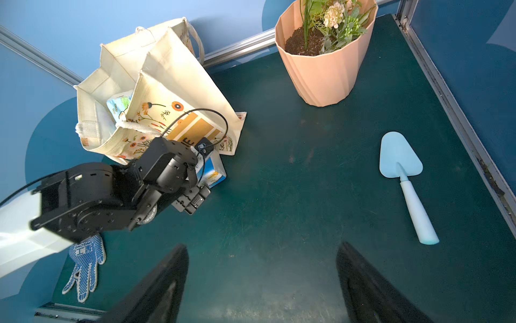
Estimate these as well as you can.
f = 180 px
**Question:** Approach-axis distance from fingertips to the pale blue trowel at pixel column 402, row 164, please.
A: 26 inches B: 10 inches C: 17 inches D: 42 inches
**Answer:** B

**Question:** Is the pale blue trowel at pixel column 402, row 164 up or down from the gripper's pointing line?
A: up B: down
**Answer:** B

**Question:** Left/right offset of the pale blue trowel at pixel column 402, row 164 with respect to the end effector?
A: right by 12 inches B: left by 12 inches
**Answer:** A

